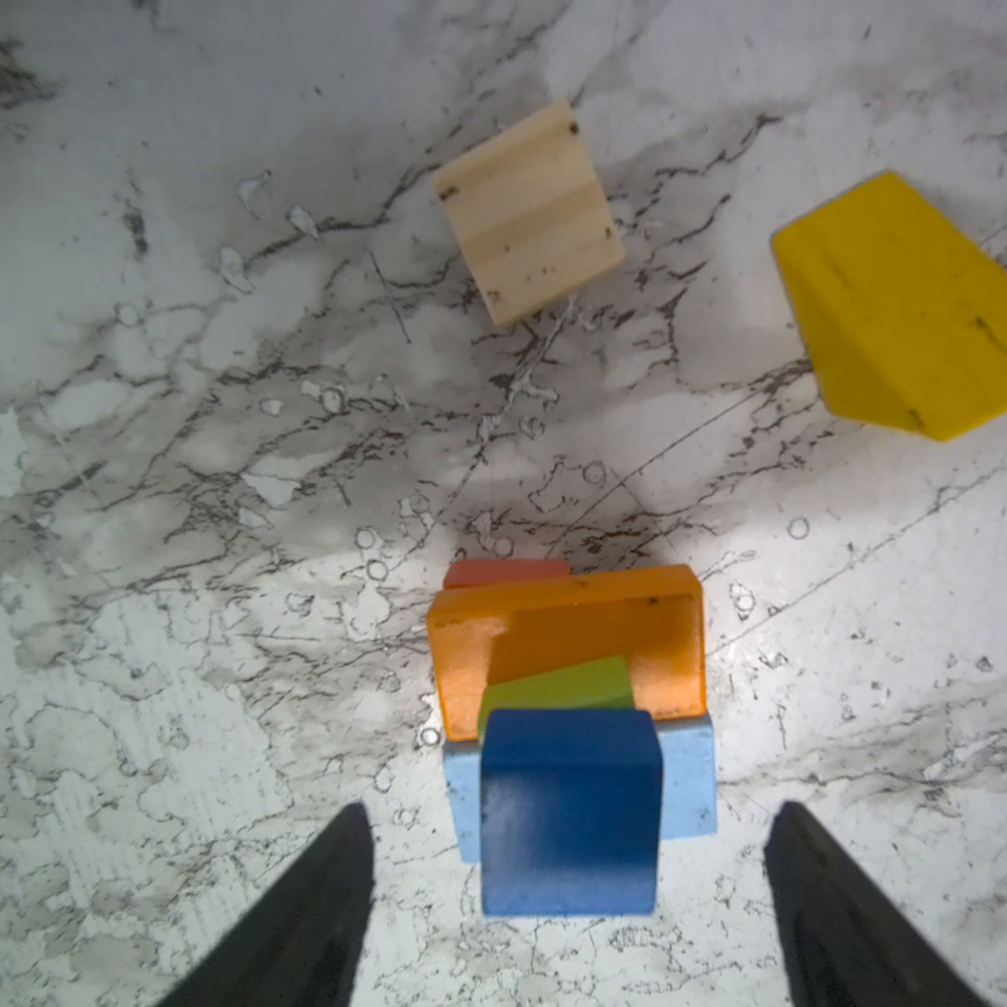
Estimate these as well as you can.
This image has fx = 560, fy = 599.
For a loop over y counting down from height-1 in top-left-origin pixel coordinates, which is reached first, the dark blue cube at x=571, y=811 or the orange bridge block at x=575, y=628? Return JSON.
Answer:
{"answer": "the dark blue cube"}
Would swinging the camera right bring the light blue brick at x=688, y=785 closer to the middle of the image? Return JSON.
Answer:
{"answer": "yes"}
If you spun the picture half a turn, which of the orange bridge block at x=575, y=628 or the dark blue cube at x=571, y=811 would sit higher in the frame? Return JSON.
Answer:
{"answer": "the dark blue cube"}
